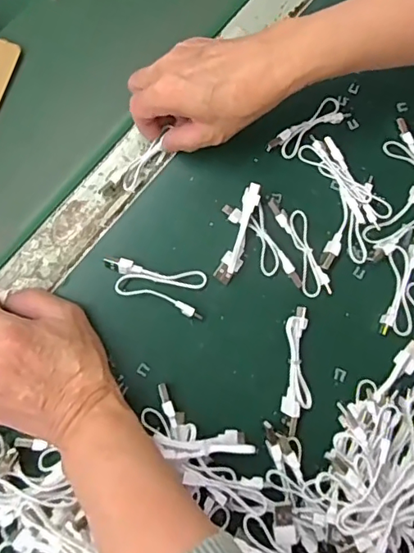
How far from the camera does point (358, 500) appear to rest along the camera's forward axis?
0.37m

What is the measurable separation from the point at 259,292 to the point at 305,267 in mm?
39

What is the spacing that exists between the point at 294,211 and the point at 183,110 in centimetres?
12.4

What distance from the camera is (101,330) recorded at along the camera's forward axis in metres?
0.40

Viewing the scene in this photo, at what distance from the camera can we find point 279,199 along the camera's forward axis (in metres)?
0.40

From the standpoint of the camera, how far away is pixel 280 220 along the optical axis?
395 mm

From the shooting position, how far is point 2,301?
15.24 inches

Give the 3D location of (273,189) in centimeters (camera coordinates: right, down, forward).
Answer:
(5.3, -7.3, 40.9)

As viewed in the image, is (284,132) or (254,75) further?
(284,132)

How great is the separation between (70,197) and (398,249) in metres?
0.26

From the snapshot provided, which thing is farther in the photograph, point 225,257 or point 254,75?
point 225,257

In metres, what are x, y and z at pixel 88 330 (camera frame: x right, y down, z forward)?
(-0.084, 0.033, 0.381)

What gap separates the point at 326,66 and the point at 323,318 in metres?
0.19

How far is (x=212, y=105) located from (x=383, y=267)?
0.18 metres

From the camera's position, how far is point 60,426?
36.1 centimetres

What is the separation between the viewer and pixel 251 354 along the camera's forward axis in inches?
15.96

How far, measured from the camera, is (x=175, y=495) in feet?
1.03

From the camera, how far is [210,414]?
1.315ft

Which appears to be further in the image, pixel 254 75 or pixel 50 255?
pixel 50 255

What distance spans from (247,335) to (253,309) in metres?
0.02

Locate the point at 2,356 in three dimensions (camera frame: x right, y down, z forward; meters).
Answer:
(-0.130, 0.046, 0.345)
